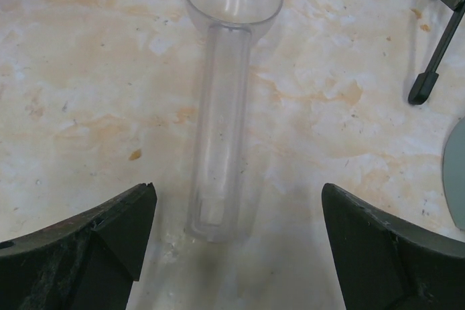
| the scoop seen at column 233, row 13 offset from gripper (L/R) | Left by 0.4 centimeters |
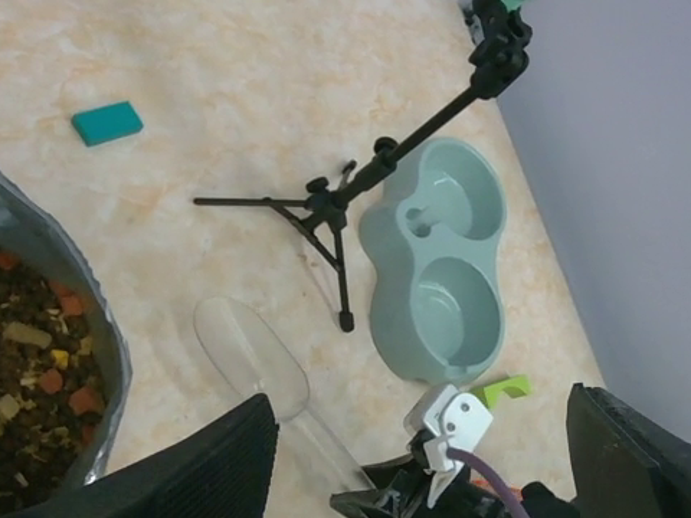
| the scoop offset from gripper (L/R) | Left by 16.2 centimeters |
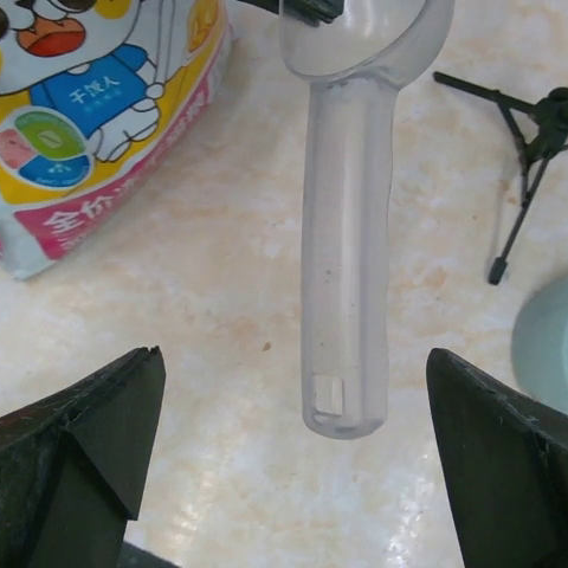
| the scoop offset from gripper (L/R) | Right by 2.3 centimeters |
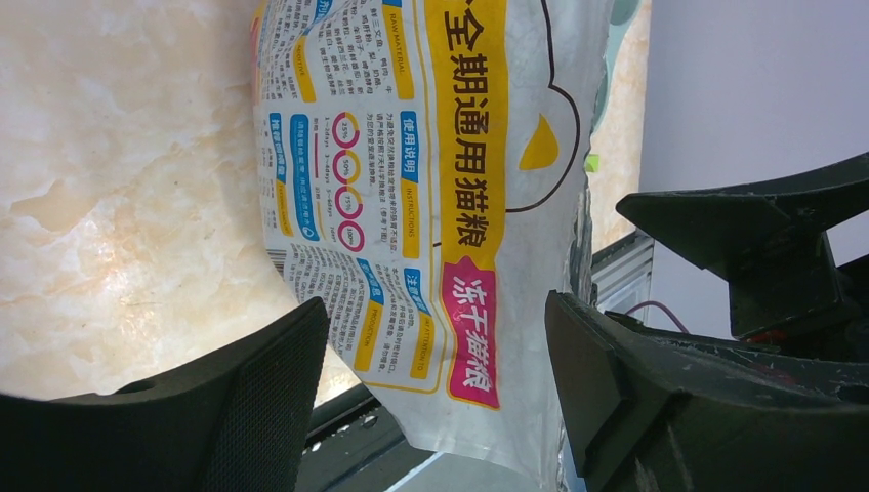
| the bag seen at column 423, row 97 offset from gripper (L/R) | Left by 0.9 centimeters |
